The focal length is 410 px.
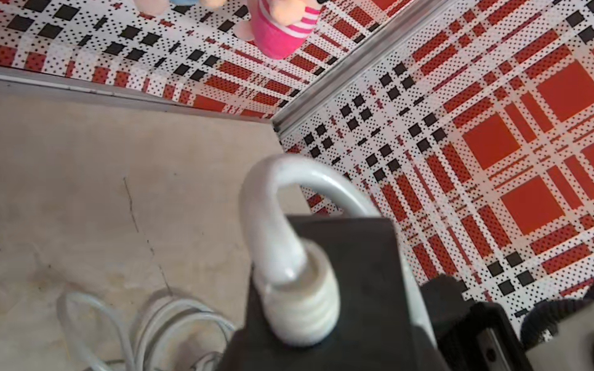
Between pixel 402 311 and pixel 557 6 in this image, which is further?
pixel 557 6

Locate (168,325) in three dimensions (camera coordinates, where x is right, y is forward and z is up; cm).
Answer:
(-13.3, 47.9, -13.4)

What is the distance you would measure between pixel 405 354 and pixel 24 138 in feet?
1.567

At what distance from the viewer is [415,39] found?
750mm

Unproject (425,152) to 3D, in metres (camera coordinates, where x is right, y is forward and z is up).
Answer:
(0.241, 0.752, 0.060)

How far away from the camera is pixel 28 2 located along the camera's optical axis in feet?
1.428

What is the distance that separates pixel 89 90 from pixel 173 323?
29.4 centimetres

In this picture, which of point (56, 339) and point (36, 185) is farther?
point (36, 185)

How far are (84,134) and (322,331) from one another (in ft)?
1.630

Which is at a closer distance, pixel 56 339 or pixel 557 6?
pixel 56 339

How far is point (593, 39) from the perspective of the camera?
1.957 ft

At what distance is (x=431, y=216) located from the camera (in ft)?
2.475

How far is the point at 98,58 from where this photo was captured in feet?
1.820

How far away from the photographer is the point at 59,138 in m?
0.473

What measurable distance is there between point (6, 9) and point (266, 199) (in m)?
0.494

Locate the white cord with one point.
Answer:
[274,211]

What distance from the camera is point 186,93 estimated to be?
68.6 centimetres

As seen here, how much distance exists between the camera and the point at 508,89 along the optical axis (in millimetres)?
669
